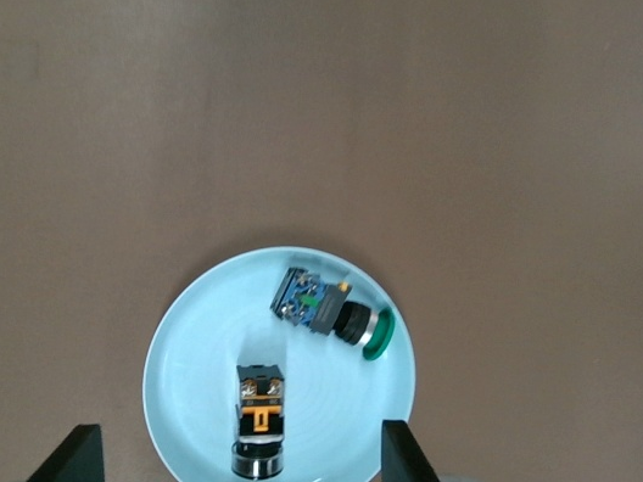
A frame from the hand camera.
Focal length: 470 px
Input: From the jaws, how far left or right is the plate at pixel (185, 382)?
Output: From here, 50 mm left.
Input: Report fingertip-to-switch at pixel (258, 421) range.
Output: About 130 mm straight-line.
Input: How far does the hand have to reach forward to get level with the plate at pixel (185, 382)?
Output: 153 mm in the pointing direction.
